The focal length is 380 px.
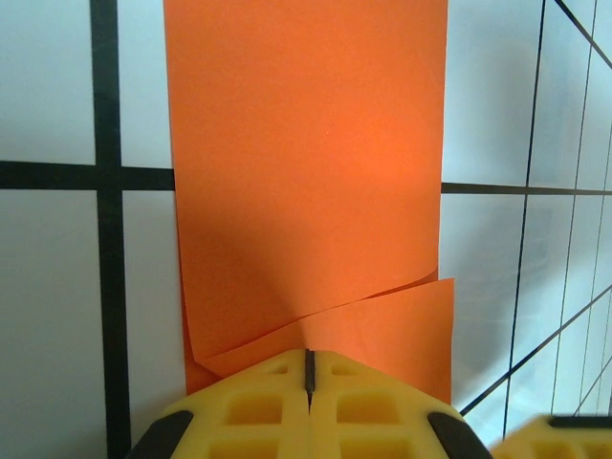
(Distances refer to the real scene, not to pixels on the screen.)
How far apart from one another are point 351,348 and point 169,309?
0.189 feet

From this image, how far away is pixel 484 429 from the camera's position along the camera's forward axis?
0.191 m

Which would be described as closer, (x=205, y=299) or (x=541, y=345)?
(x=205, y=299)

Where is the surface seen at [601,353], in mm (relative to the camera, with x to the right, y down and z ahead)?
(323, 132, 407)

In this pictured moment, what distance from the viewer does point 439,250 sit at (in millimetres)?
139

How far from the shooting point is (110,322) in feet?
0.212

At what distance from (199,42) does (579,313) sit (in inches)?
14.18

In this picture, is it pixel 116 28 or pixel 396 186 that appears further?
pixel 396 186

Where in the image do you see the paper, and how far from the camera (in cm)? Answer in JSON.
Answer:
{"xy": [306, 173], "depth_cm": 9.1}

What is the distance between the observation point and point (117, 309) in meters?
0.065

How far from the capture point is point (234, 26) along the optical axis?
7.4cm

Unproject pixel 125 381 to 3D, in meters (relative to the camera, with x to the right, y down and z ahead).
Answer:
(-0.032, 0.027, 0.067)

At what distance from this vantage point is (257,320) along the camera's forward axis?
86 millimetres

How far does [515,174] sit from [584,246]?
0.564 ft

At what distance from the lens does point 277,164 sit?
0.279 feet

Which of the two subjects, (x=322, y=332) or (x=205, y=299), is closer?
(x=205, y=299)

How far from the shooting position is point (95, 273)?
0.062 metres

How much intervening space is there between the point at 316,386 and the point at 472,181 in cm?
11.5
